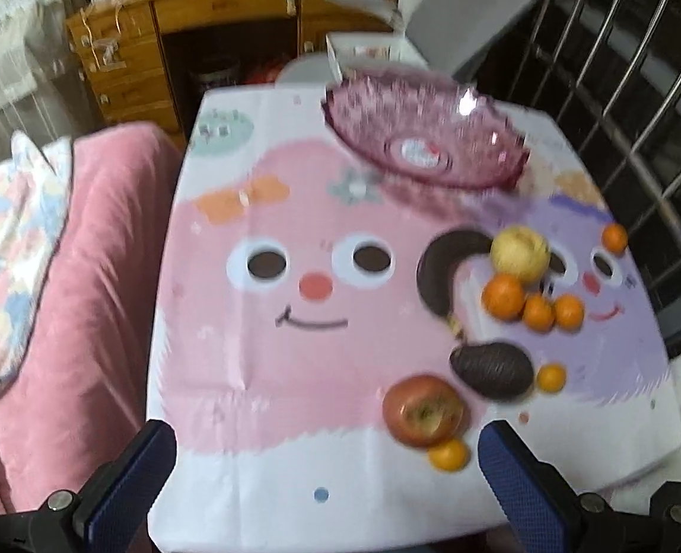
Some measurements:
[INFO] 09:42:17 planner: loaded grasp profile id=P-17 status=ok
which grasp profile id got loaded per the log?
P-17
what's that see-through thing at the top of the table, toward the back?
It's a pink glass bowl with a wavy rim.
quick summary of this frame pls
A gripper faces a table with a cartoon-face cover, holding a pink glass bowl, a dark banana, an avocado and several other fruits, with pink bedding to the left.
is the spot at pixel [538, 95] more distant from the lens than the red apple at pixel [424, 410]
yes
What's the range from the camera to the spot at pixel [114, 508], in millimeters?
63 millimeters
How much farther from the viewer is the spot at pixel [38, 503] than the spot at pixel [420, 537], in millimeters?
55 millimeters
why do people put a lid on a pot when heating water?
It keeps the heat in so the water boils faster.
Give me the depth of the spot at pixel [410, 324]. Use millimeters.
362 millimeters
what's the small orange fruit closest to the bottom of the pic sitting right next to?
The reddish round fruit
